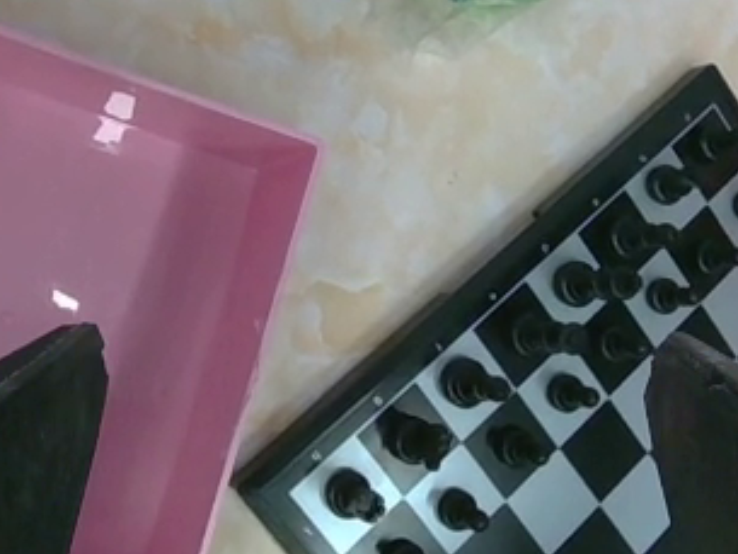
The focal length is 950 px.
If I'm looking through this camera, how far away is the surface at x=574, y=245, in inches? 15.6
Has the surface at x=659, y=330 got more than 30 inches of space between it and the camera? no
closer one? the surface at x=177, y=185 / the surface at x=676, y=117 surface at x=177, y=185
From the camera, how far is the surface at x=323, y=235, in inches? 14.7
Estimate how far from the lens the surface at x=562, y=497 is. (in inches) 15.4
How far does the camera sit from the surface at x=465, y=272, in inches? 15.6
